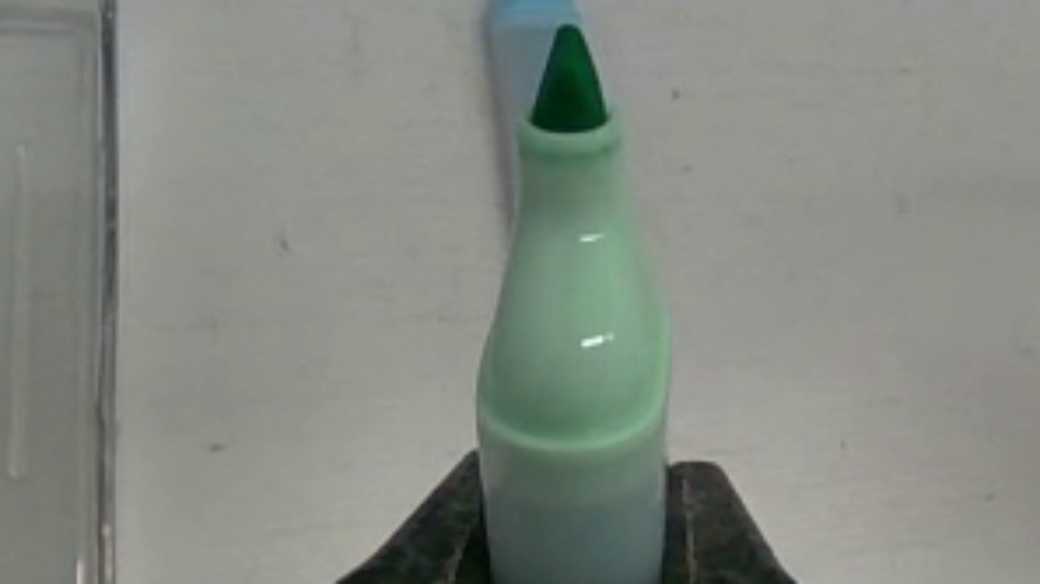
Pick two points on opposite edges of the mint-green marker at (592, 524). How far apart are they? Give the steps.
Physical size ≈ 1.4 cm
Edge pixels: (488, 524), (663, 524)
Apparent size = 663 - 488 = 175 px
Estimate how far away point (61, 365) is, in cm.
31.0
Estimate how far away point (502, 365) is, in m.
0.10
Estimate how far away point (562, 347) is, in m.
0.10
